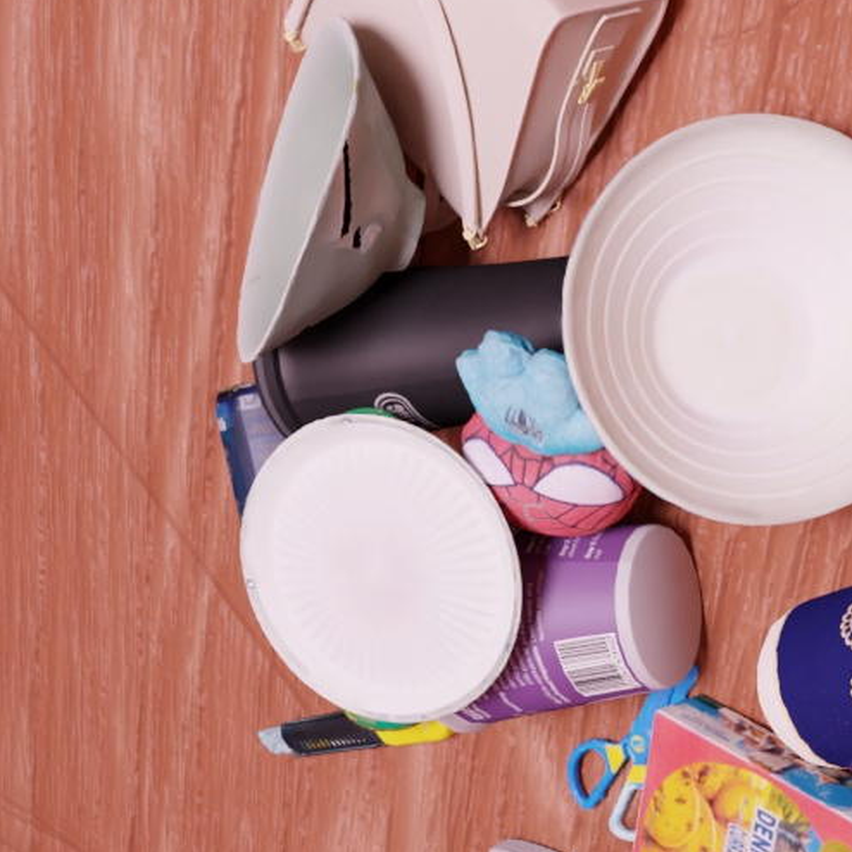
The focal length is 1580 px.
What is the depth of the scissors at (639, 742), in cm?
87.0
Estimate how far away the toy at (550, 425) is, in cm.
73.9
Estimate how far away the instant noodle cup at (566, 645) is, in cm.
82.5
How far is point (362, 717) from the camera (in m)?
0.84
